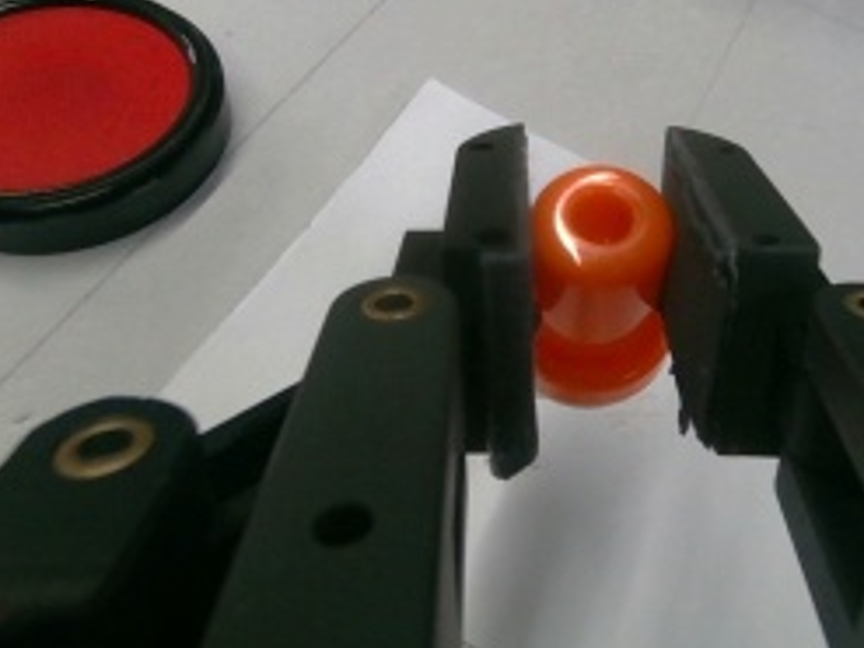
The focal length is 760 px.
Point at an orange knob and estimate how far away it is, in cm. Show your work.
Location: (599, 215)
Edges: (601, 166), (601, 404)
Size in the image = 404 - 166 = 238 px
Real size ~ 3.4 cm
Depth = focal length * real size / size in the image = 760 * 3.4 / 238 = 10.9 cm
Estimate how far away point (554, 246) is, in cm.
9.9
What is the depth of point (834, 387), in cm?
7.2
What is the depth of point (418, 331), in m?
0.072
